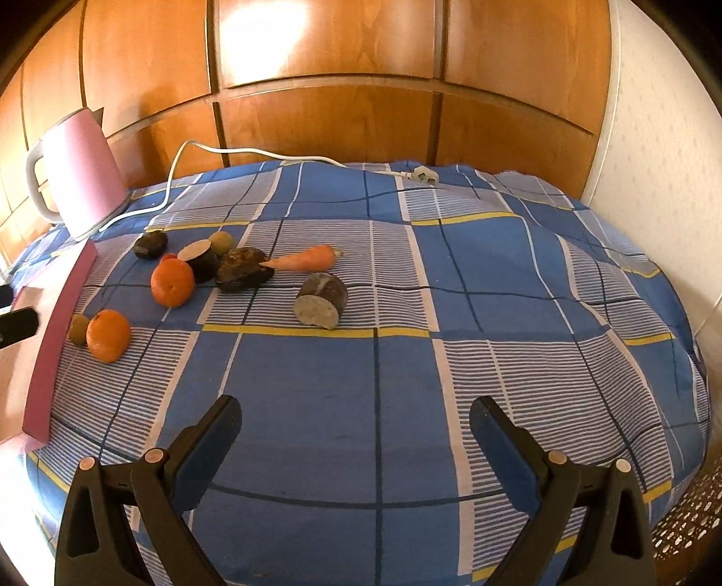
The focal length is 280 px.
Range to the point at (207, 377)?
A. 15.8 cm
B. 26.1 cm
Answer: A.
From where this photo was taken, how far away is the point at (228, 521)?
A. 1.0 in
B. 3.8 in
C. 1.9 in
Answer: B.
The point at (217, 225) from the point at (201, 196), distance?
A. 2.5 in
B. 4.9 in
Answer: B.
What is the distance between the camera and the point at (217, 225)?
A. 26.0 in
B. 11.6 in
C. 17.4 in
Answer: B.
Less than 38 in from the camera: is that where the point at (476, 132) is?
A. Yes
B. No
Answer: A.
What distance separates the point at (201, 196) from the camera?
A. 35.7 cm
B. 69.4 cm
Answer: A.
